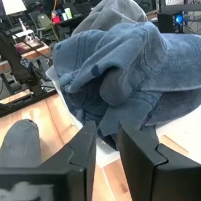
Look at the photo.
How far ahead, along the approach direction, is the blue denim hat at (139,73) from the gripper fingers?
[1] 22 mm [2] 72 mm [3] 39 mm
[2] 72 mm
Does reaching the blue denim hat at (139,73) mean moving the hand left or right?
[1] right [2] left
[1] right
